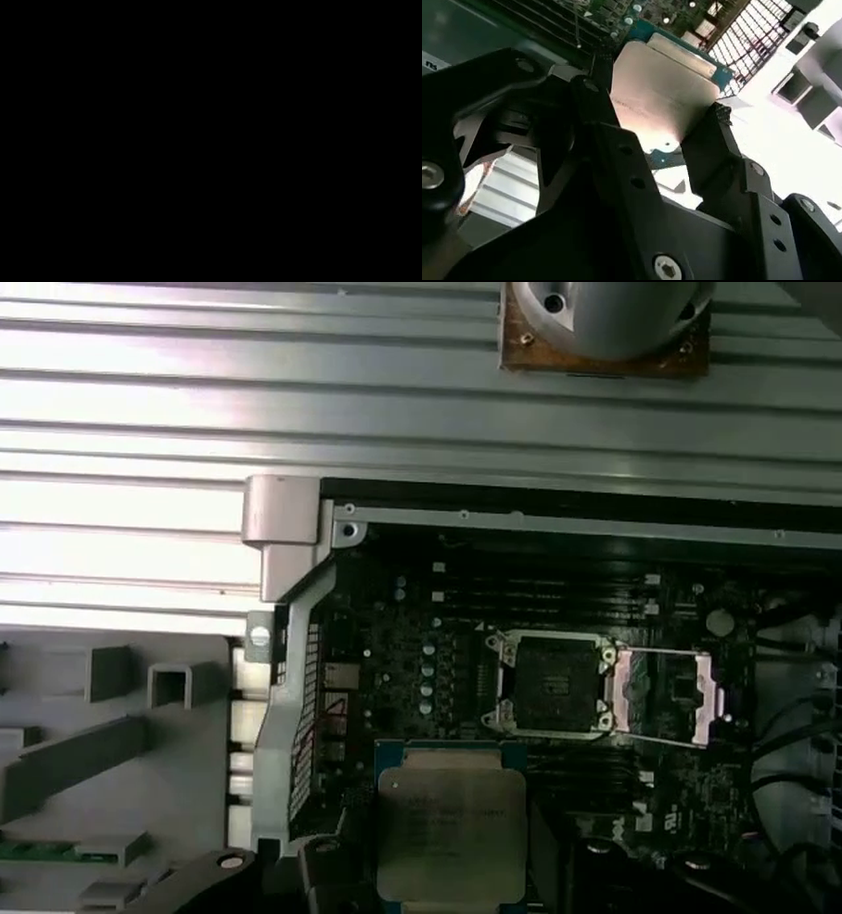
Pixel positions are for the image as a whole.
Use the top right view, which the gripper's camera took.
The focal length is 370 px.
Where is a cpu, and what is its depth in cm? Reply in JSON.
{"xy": [657, 85], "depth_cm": 14.5}
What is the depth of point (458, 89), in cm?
8.5
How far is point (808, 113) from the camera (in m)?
0.411
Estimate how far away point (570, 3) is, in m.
0.348
